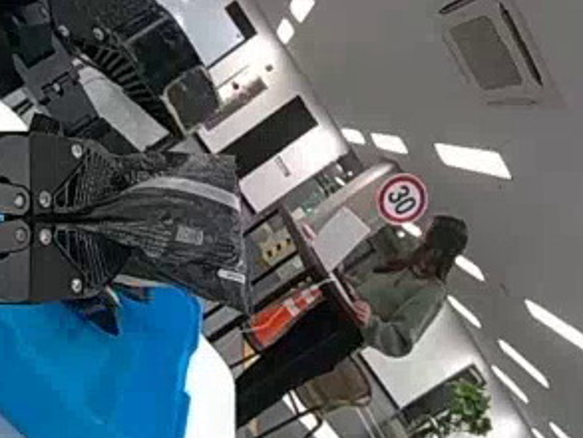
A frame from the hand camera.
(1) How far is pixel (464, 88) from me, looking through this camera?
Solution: around 3.59 metres
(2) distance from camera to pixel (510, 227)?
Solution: around 4.52 metres
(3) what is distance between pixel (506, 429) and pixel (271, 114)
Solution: around 7.55 metres
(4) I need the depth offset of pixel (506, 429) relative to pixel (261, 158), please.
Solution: around 1.38 metres
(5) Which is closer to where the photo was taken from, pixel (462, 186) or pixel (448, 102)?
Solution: pixel (448, 102)
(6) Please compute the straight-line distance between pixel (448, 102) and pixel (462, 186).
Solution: around 1.26 metres
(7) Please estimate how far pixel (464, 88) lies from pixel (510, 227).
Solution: around 1.69 metres
